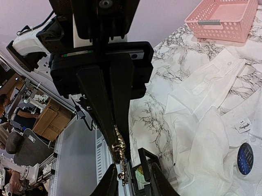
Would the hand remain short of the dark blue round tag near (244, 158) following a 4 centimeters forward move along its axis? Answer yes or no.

no

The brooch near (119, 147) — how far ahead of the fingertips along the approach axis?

approx. 0.6 centimeters

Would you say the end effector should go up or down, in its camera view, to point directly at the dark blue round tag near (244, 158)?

down

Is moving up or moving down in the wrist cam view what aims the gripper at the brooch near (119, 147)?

up

